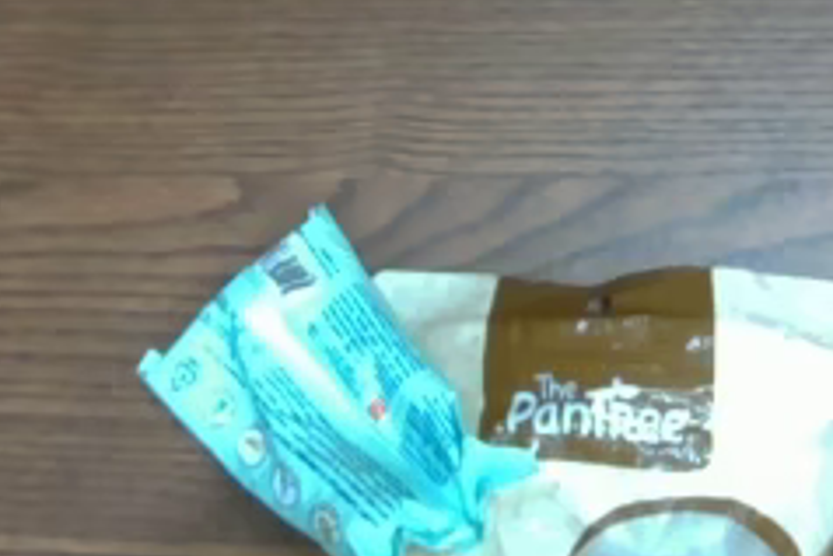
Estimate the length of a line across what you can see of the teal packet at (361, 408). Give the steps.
Actual size: about 6.4 cm
Opposite edges: (259, 499), (419, 358)
Size in the image = sqrt((419 - 259)^2 + (499 - 358)^2) = 213 px
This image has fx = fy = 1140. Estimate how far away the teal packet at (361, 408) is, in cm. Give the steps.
Depth = focal length * actual size / size in the image = 1140 * 6.4 / 213 = 34.3 cm
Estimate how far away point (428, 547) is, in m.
0.31
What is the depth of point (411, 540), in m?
0.31
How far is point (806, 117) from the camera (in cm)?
37.5
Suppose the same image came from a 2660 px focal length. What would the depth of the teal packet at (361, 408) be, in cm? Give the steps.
Depth = focal length * actual size / size in the image = 2660 * 6.4 / 213 = 79.9 cm
